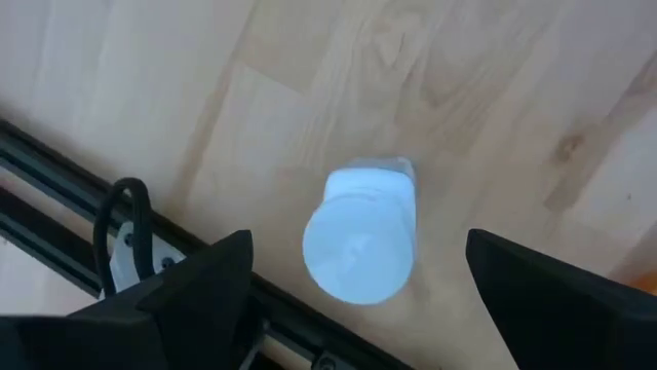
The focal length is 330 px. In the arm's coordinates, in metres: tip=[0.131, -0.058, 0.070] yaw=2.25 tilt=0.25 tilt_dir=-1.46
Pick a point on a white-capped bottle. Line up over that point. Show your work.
White-capped bottle: pixel (361, 238)
Where the gripper would land: (362, 245)
Gap right in the image ~ 0.000 m
Gap up in the image ~ 0.003 m
Image right, in the arm's axes = (cos(yaw), sin(yaw)) = (cos(2.25), sin(2.25)) = (-0.628, 0.778)
Image up, in the arm's axes = (-sin(yaw), cos(yaw)) = (-0.778, -0.628)
Move = gap right * image right + gap up * image up = 0.000 * (-0.628, 0.778) + 0.003 * (-0.778, -0.628) = (-0.002, -0.002) m
New position = tip + move = (0.131, -0.058) + (-0.002, -0.002) = (0.129, -0.060) m
Distance to move = sqrt((-0.002)**2 + (-0.002)**2) = 0.003 m
Lined up already (within 0.02 m)? 0.003 < 0.02, so yes
